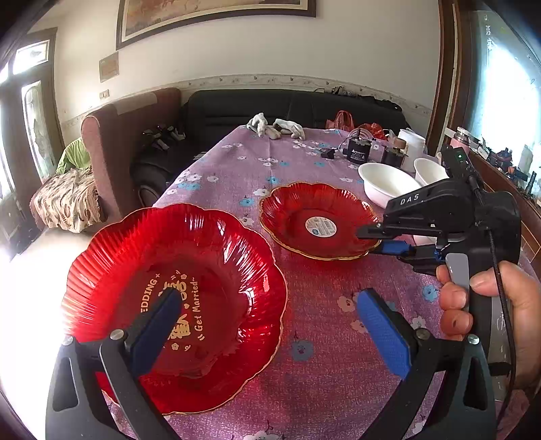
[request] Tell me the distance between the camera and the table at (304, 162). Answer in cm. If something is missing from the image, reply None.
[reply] 44.9cm or so.
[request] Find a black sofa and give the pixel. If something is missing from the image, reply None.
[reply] (290, 108)
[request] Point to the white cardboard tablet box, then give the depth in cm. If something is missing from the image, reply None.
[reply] None
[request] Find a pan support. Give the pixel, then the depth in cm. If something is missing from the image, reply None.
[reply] None
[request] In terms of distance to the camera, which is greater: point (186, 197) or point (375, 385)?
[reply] Looks like point (186, 197).
